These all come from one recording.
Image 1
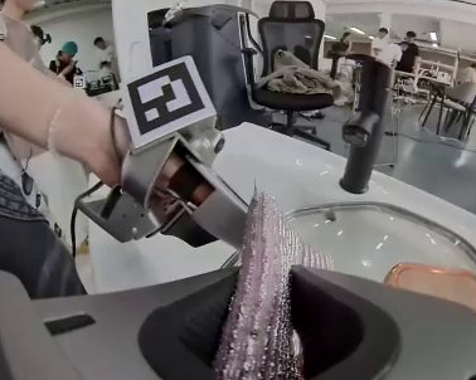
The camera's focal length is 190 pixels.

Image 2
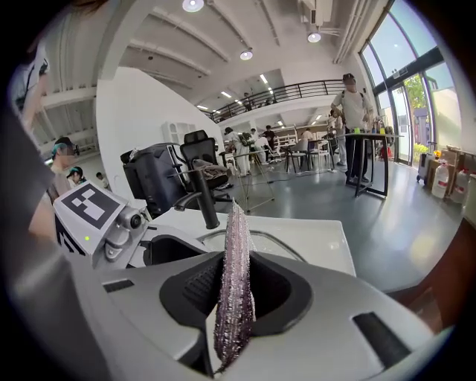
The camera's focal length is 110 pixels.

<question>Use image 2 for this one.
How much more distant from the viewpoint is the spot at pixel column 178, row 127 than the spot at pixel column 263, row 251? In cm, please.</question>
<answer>216.9</answer>
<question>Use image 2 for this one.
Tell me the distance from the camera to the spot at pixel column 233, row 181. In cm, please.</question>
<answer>277.0</answer>
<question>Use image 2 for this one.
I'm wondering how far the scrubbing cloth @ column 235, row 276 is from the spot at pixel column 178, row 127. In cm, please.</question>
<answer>326.2</answer>
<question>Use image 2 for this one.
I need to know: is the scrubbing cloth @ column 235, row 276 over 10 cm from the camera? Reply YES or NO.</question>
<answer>NO</answer>
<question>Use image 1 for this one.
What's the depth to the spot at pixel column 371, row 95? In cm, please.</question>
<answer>16.7</answer>
